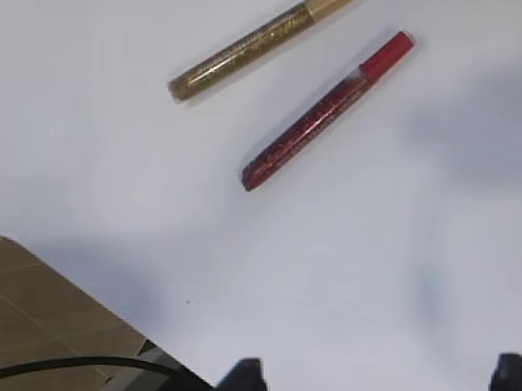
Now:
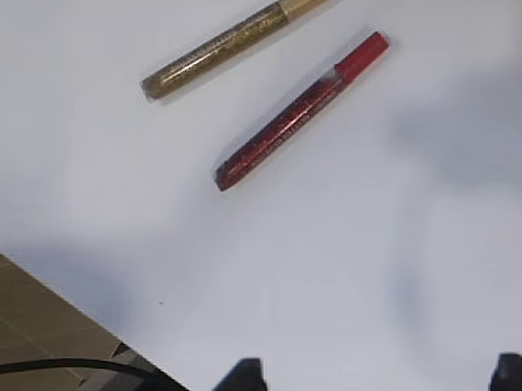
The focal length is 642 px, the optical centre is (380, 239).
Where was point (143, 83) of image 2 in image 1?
[170, 84]
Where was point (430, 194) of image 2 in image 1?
[455, 194]
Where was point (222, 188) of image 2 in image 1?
[248, 188]
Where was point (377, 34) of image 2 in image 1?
[401, 34]
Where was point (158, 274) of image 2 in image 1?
[184, 273]
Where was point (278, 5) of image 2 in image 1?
[304, 6]
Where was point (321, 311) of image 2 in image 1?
[346, 310]
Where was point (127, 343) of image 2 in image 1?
[152, 340]
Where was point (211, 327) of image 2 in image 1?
[237, 325]
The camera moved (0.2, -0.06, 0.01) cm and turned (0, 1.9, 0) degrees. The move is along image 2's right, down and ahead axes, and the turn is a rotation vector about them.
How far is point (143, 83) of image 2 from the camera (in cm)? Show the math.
Same point in image 1: (170, 84)
Lens distortion: small
With the camera's turn undone = (170, 84) rotated by (0, -1.9, 0) degrees = (146, 82)
Parallax in x = 146 - 143 = 3 px, too small to triangulate
Depth ≈ 39.2 cm
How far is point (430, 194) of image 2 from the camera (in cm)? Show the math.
Same point in image 1: (455, 194)
Lens distortion: small
With the camera's turn undone = (455, 194) rotated by (0, -1.9, 0) degrees = (433, 194)
Parallax in x = 433 - 430 = 3 px, too small to triangulate
Depth ≈ 37.3 cm
